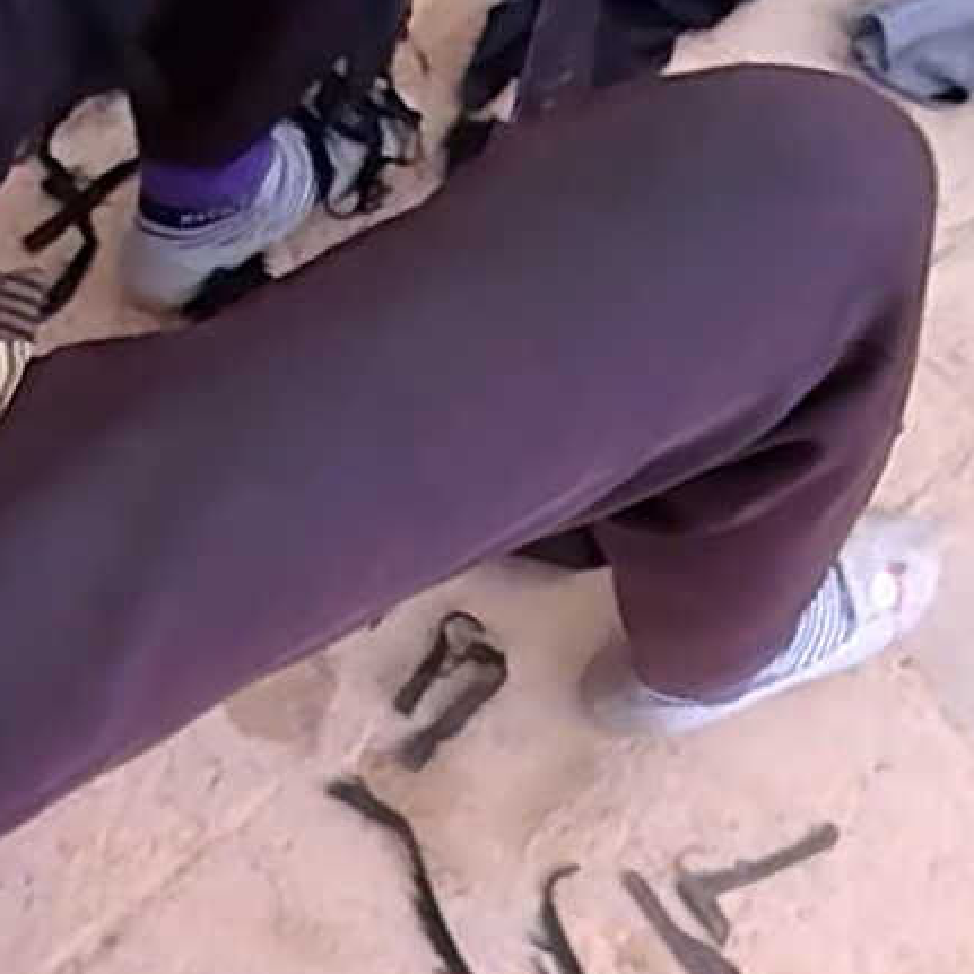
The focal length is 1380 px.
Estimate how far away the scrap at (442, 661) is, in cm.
81.9
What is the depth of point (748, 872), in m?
0.78
